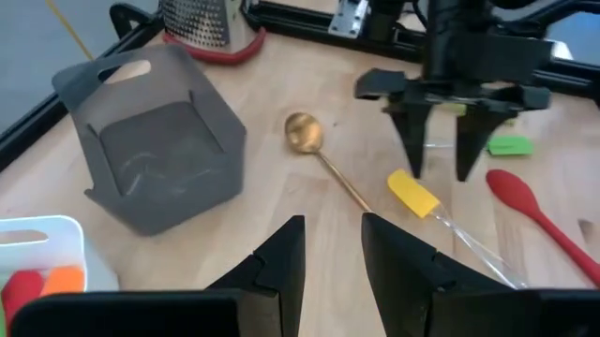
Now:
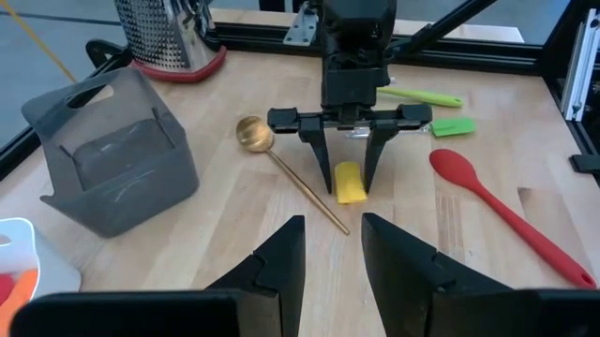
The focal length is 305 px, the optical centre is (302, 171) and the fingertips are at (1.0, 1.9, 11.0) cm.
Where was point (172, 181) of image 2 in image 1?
[222, 181]
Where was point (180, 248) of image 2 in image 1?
[226, 255]
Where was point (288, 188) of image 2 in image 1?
[341, 197]
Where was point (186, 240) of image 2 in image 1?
[232, 246]
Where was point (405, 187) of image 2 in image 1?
[463, 208]
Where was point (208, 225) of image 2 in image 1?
[256, 230]
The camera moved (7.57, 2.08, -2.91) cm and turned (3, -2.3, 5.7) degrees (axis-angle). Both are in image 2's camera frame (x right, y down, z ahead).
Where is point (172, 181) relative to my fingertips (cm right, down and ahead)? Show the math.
In image 1: (222, 181)
Lens distortion: small
With the camera's turn undone = (222, 181) rotated by (-3, 2.3, -5.7) degrees = (237, 204)
Parallax in x = 237 − 172 = 65 px
Pixels from centre = 237 − 302 = -65 px
Depth = (focal length × move right − pixels from centre × move ahead) / parallax = (305 × 7.57 − (-65) × (-2.91)) / 65 = (2308.85 − 189.15) / 65 = 2119.7 / 65 = 32.6 cm
Right of the camera = (x − centre x) × depth / focal length = (172 − 302) × 32.6 / 305 = -13.9 cm
Down from the camera = (y − centre y) × depth / focal length = (181 − 171) × 32.6 / 305 = 1.1 cm
From the fingertips = (right, down, depth) − fingertips = (-13.9, 1.1, 32.6) − (1.0, 1.9, 11.0) = (-14.9, -0.8, 21.6) cm
Would closing now pinch that exact spot? no
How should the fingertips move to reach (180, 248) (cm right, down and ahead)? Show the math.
In image 1: (226, 255)
Lens distortion: small
With the camera's turn undone = (226, 255) rotated by (-3, 2.3, -5.7) degrees = (247, 278)
Parallax in x = 247 − 180 = 67 px
Pixels from centre = 247 − 302 = -55 px
Depth = (focal length × move right − pixels from centre × move ahead) / parallax = (305 × 7.57 − (-55) × (-2.91)) / 67 = (2308.85 − 160.05) / 67 = 2148.8 / 67 = 32.1 cm
Right of the camera = (x − centre x) × depth / focal length = (180 − 302) × 32.1 / 305 = -12.8 cm
Down from the camera = (y − centre y) × depth / focal length = (248 − 171) × 32.1 / 305 = 8.1 cm
From the fingertips = (right, down, depth) − fingertips = (-12.8, 8.1, 32.1) − (1.0, 1.9, 11.0) = (-13.8, 6.2, 21.1) cm
Would closing now pinch that exact spot? no
